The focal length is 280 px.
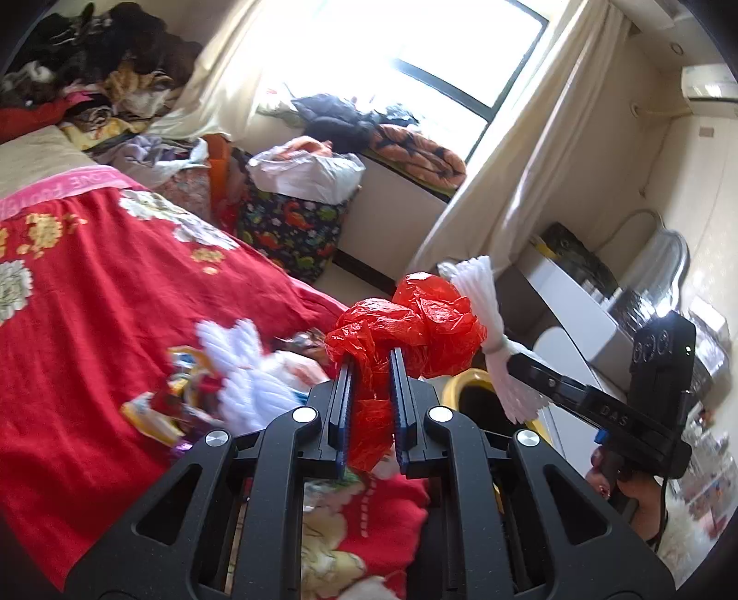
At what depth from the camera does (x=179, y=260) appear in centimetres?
31.7

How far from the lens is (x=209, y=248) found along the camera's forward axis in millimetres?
362

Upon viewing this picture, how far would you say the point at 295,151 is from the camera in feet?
3.465

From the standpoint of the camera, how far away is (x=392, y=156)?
53.74 inches

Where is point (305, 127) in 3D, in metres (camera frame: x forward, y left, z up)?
(1.348, 0.347, 0.917)

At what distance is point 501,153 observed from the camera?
1.104 m

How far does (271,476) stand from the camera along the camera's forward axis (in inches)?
2.03

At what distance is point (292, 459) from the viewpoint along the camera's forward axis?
58 millimetres

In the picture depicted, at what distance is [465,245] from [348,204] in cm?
61.0

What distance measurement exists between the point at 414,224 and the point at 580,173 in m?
1.029

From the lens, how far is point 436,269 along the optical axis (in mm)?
1398

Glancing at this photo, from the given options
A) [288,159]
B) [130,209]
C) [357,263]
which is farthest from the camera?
[357,263]

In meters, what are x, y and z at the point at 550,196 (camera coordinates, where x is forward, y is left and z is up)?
(1.146, -0.904, 0.484)

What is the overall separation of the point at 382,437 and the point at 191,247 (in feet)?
1.261

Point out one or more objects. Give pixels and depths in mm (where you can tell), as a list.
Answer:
- crumpled red plastic bag [410, 323]: 125 mm
- red flowered blanket [92, 295]
- white desk [581, 314]: 727 mm

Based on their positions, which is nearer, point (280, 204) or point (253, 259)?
point (253, 259)

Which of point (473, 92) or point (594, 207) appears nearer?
point (594, 207)

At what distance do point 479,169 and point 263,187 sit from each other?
95.7 centimetres
